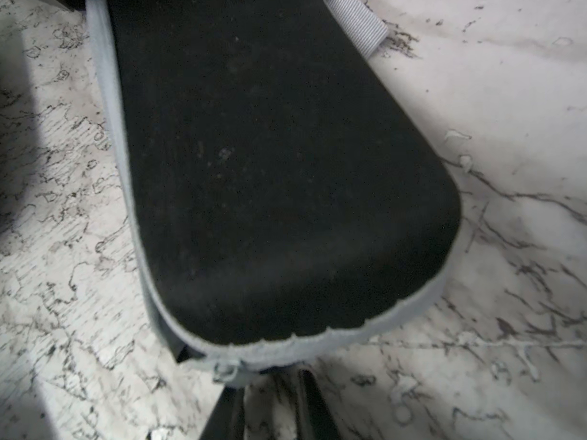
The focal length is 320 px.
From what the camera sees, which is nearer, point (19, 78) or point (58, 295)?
point (58, 295)

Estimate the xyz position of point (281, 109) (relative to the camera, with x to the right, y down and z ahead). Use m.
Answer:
(-0.004, -0.030, 0.093)

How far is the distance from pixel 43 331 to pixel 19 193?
0.072 metres

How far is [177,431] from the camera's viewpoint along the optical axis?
0.334 ft

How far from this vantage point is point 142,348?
0.113 meters

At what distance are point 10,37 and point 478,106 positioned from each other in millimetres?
290

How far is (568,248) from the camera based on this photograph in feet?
0.349

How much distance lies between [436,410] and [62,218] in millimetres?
161

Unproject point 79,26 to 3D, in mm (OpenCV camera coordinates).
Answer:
(-140, -118, 198)

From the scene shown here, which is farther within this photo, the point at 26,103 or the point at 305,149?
the point at 26,103

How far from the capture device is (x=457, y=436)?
3.64 inches

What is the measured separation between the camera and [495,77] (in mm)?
134

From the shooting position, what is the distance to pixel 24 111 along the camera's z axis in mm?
175

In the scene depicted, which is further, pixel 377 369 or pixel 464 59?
pixel 464 59

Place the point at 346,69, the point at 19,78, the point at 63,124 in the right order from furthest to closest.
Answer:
1. the point at 19,78
2. the point at 63,124
3. the point at 346,69

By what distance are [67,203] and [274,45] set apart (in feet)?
0.381

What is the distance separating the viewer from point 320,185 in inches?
3.22

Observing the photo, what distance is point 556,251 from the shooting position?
0.350 feet

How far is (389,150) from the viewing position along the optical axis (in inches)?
3.40

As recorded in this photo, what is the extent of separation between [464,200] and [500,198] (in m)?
0.011

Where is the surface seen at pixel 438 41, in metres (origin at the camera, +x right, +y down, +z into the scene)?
(0.064, -0.074, 0.146)

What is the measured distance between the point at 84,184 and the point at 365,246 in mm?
137

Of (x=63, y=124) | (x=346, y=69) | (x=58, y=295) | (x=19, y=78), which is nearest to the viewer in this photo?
(x=346, y=69)
